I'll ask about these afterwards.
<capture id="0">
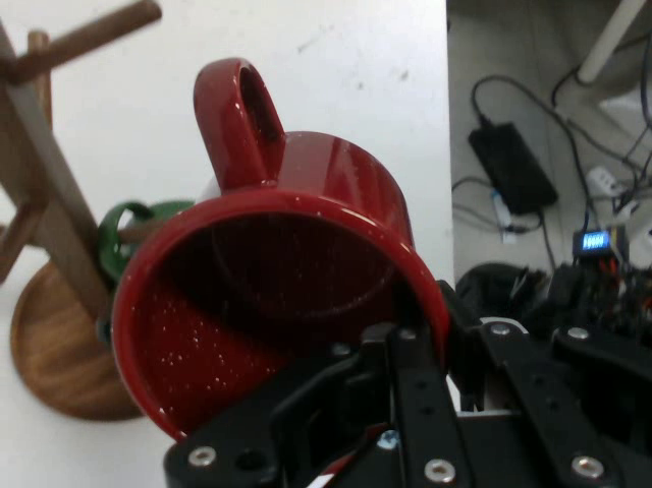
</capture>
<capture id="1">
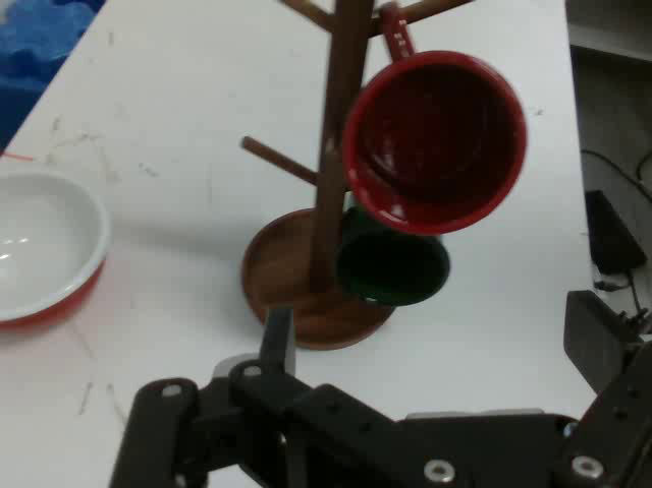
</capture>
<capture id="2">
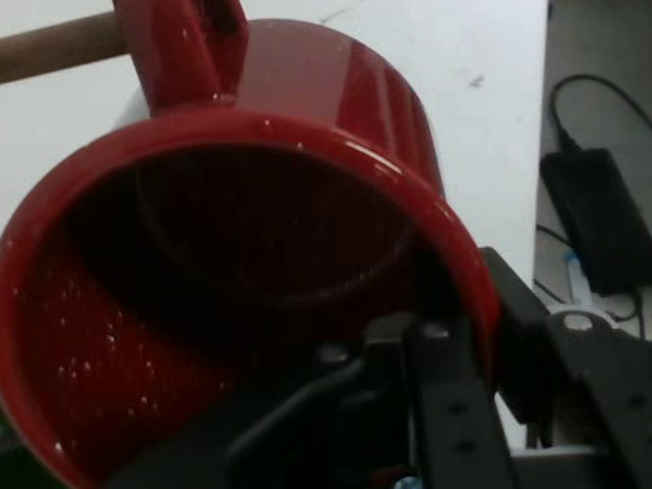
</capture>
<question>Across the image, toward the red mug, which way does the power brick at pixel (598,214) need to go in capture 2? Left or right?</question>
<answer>Left.</answer>
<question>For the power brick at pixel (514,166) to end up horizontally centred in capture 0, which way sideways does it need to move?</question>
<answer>Left.</answer>
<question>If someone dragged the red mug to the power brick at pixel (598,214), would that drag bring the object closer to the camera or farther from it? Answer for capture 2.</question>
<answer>Farther.</answer>
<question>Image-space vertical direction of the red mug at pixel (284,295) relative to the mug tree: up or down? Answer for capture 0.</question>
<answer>Down.</answer>
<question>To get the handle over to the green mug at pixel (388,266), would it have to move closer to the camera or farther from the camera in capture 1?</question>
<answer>Farther.</answer>
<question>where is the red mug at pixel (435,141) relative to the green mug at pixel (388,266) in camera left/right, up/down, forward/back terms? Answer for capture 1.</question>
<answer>Right 21 millimetres, up 86 millimetres, back 95 millimetres.</answer>
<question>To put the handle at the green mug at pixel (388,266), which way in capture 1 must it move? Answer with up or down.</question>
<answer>Down.</answer>
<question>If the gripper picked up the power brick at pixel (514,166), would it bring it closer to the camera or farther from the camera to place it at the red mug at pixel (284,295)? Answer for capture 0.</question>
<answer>Closer.</answer>
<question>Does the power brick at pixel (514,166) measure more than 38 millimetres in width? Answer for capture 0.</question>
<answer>Yes.</answer>
